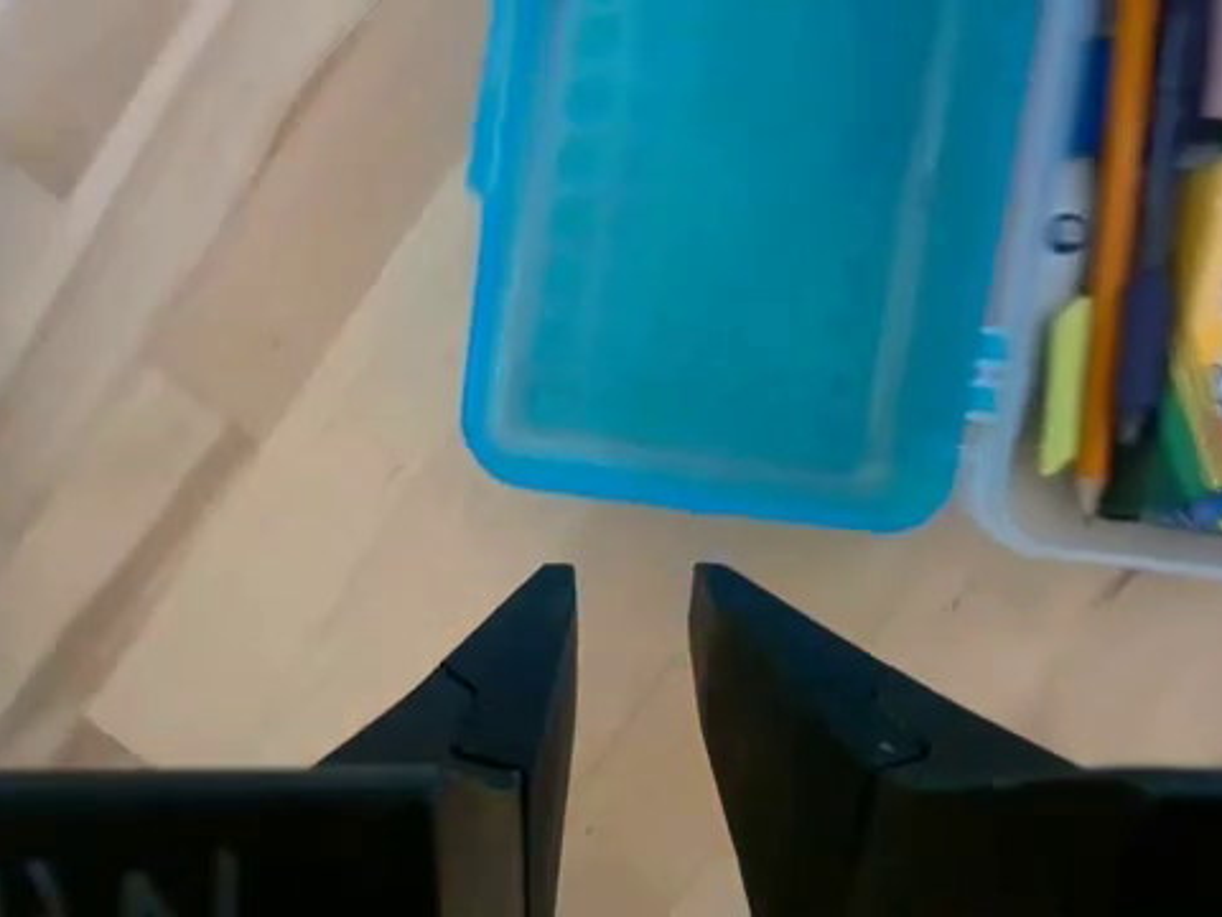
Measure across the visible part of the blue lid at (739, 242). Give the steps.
Real size ≈ 14.5 cm
Edges: (484, 214), (993, 270)
Size in pixels = √((993 - 484)² + (270 - 214)²) = 512 px
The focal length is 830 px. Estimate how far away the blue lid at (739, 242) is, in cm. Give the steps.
Distance from the camera = focal length × real size / size in pixels = 830 × 14.5 / 512 = 23.5 cm
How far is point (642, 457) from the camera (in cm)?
24.9
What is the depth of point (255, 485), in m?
0.258
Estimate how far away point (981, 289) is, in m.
0.228
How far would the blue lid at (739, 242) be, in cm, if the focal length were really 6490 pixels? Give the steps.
Distance from the camera = focal length × real size / size in pixels = 6490 × 14.5 / 512 = 183.8 cm
